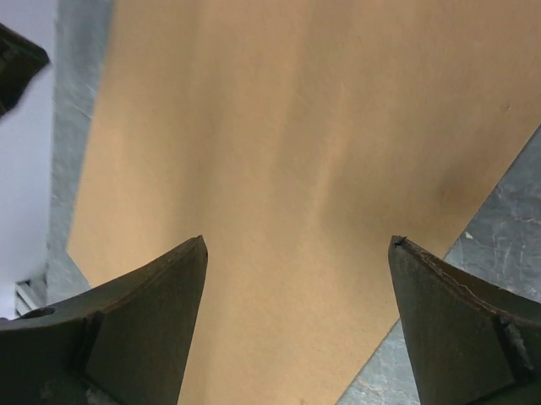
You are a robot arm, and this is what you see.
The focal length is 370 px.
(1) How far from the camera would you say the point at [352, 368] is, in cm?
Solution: 19.9
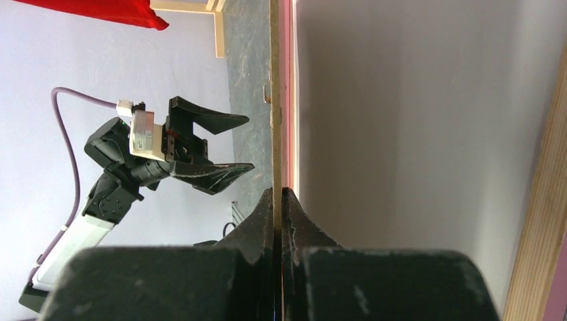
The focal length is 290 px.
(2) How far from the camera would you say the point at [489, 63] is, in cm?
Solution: 16.3
